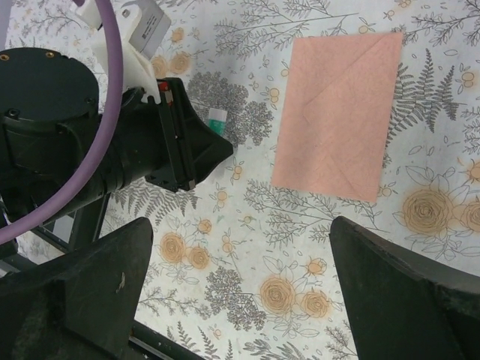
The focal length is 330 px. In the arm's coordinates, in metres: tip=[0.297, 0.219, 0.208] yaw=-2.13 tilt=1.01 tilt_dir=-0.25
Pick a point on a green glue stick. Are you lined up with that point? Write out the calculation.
Green glue stick: pixel (218, 114)
Going straight down, the gripper lands at: (330, 212)
Offset right in the picture ≈ -0.127 m
Offset up in the picture ≈ 0.116 m
Picture right, in the arm's axes = (cos(yaw), sin(yaw)) = (cos(-2.13), sin(-2.13)) = (-0.531, -0.848)
Picture up, in the arm's axes = (-sin(yaw), cos(yaw)) = (0.848, -0.531)
Move = offset right × picture right + offset up × picture up = -0.127 × (-0.531, -0.848) + 0.116 × (0.848, -0.531) = (0.166, 0.046) m
Goal = tip + move = (0.297, 0.219) + (0.166, 0.046) = (0.463, 0.265) m
Distance to move = √(0.166² + 0.046²) = 0.172 m
Lined up (within 0.02 m)? 0.172 ≥ 0.02, so no
